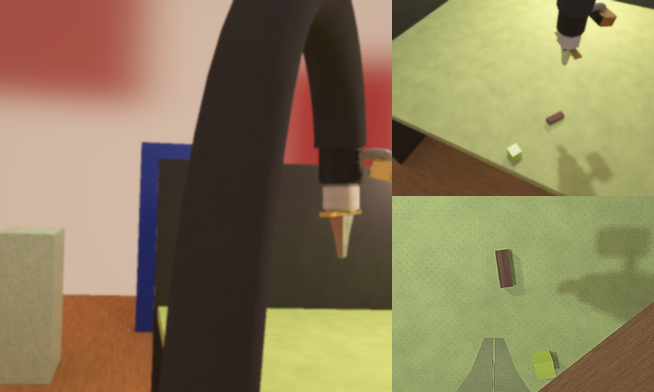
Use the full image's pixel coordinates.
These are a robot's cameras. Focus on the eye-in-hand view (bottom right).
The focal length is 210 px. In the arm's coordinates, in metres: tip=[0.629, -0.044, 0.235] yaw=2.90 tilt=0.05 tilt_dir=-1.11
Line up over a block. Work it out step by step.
Block: at (504, 268)
Going straight down, the gripper lands at: (499, 270)
Offset right in the picture ≈ 0.007 m
Offset up in the picture ≈ 0.005 m
Picture right, in the arm's axes = (cos(yaw), sin(yaw)) = (cos(2.90), sin(2.90)) = (-0.971, 0.239)
Picture up, in the arm's axes = (-sin(yaw), cos(yaw)) = (-0.239, -0.971)
Move = offset right × picture right + offset up × picture up = 0.007 × (-0.971, 0.239) + 0.005 × (-0.239, -0.971) = (-0.008, -0.003) m
Goal = tip + move = (0.629, -0.044) + (-0.008, -0.003) = (0.621, -0.047) m
Length of the move = √((-0.008)² + (-0.003)²) = 0.009 m
Lined up before the move (within 0.02 m)? 0.009 < 0.02, so yes
